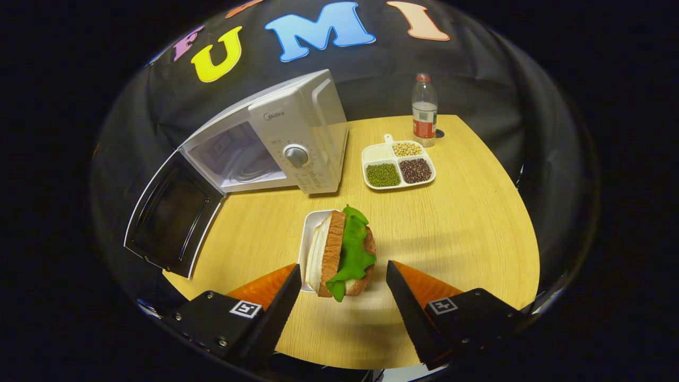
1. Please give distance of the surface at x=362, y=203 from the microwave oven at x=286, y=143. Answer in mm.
Somewhere around 192 millimeters.
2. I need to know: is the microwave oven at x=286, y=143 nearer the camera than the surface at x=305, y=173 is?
Yep.
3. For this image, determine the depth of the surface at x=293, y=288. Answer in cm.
Estimated at 11.1 centimeters.
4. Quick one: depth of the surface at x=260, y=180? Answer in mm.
I'd say 405 millimeters.
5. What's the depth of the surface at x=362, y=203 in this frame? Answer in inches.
It's 13.2 inches away.
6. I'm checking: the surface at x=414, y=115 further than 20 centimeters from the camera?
Yep.
